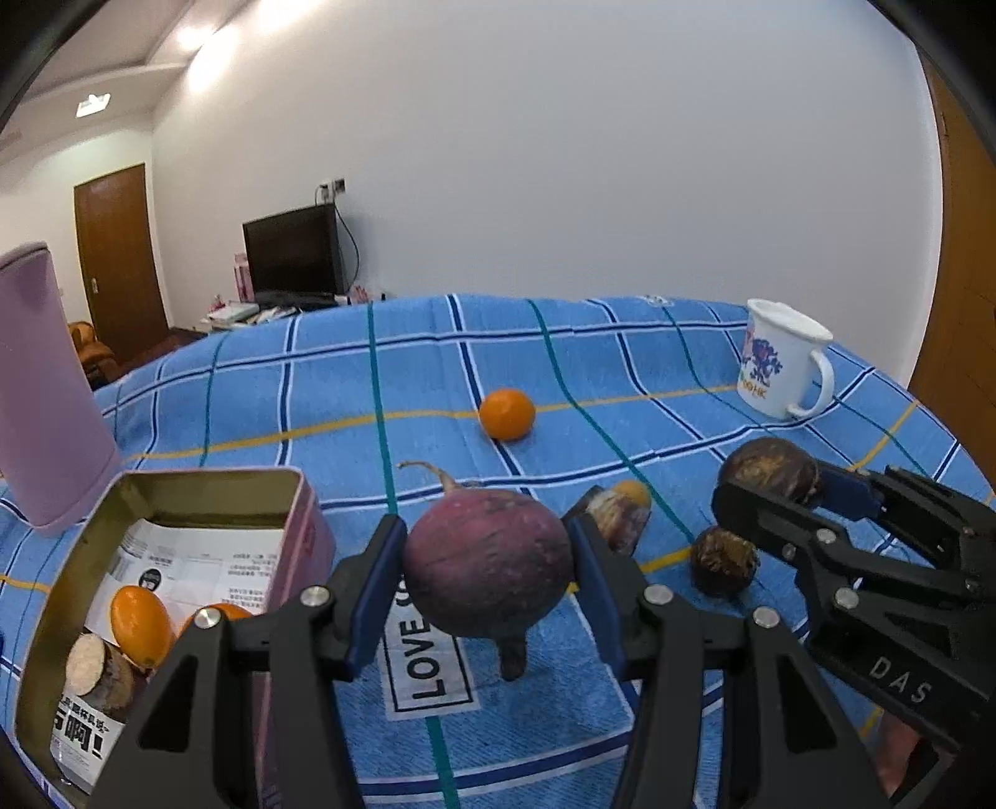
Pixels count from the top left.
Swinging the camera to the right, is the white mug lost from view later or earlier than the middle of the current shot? Later
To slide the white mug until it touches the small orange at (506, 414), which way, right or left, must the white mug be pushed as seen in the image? Left
